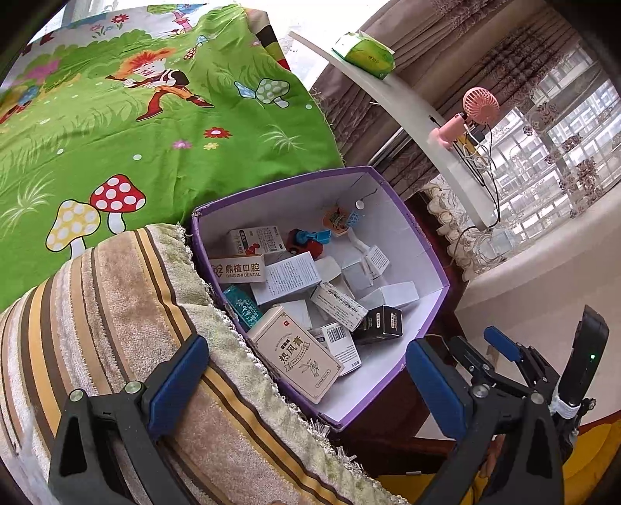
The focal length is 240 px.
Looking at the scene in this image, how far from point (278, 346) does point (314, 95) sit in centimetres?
97.8

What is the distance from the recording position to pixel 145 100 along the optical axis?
8.84 inches

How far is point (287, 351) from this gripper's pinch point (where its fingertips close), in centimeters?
9.9

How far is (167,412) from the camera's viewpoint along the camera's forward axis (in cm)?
6.4

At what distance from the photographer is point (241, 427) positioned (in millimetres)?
89

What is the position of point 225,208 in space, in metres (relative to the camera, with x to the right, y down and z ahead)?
(-0.082, -0.061, 0.229)

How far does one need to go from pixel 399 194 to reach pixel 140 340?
1.579 metres

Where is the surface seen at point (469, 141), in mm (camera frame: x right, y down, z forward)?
(602, -468, 636)

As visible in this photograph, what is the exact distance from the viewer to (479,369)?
0.472 ft

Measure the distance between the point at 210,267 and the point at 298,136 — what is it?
0.813 ft

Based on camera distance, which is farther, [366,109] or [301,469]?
[366,109]

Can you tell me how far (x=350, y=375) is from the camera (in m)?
0.296

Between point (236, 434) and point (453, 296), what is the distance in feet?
5.283

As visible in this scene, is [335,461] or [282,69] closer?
[335,461]

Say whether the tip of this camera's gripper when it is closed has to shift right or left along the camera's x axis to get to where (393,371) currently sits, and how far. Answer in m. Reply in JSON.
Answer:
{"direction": "right", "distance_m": 0.094}

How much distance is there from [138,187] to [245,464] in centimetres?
24.1

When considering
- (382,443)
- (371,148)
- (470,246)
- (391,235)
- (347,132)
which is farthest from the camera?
(470,246)

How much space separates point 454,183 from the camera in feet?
1.129

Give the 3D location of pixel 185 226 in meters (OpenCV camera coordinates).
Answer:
(-0.114, -0.040, 0.203)

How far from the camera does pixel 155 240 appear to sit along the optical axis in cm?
14.3

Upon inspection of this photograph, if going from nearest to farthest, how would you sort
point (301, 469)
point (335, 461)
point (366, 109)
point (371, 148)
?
point (301, 469) → point (335, 461) → point (366, 109) → point (371, 148)

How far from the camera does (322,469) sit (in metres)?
0.100

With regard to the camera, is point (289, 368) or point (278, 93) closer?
point (289, 368)

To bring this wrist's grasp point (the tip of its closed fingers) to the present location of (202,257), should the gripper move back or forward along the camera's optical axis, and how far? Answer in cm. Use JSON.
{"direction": "forward", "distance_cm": 5.3}

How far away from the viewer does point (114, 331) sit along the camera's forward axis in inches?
3.22

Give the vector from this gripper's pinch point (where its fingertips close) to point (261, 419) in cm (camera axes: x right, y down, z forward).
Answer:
(-2.2, 3.9, -3.1)

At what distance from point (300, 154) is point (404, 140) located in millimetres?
552
